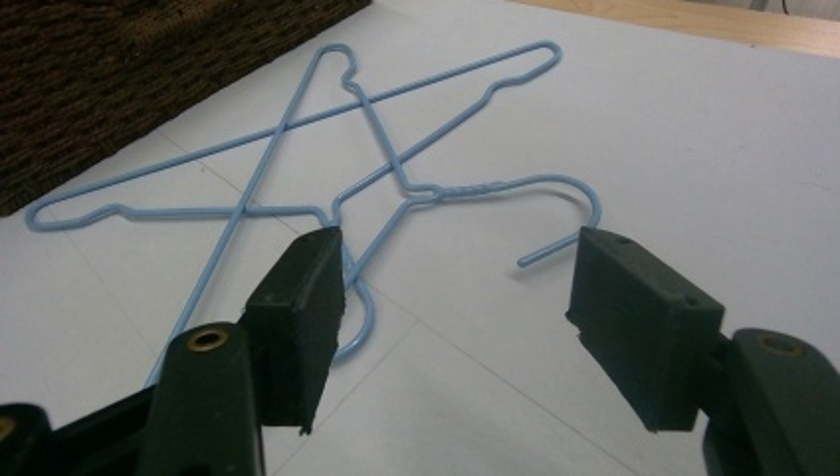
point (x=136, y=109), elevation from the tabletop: 0.8 inches.
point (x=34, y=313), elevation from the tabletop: 0.0 inches.
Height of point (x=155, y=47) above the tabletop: 2.0 inches.
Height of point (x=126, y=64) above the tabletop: 1.9 inches.
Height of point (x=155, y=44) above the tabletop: 2.0 inches.
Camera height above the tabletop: 6.8 inches.
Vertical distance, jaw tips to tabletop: 3.2 inches.
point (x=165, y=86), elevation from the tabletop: 0.9 inches.
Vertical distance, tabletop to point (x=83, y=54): 2.6 inches.
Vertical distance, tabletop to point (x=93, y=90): 1.7 inches.
